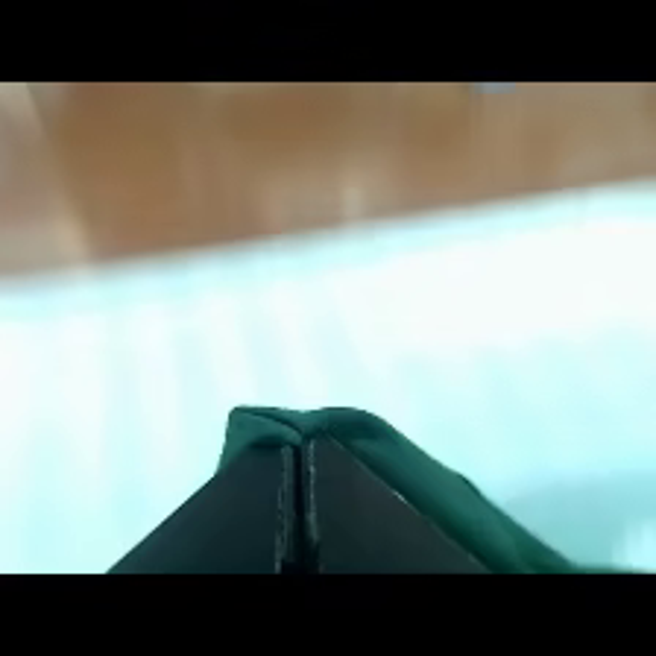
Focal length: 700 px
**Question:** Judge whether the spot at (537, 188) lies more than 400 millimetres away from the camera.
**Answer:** yes

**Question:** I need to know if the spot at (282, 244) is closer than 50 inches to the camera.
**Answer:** yes

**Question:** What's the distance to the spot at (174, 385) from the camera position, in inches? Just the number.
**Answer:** 27.6

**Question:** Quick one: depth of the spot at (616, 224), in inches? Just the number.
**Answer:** 32.6

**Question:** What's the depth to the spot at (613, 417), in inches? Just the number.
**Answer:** 27.1

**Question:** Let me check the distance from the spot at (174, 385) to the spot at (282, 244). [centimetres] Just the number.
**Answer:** 21.7

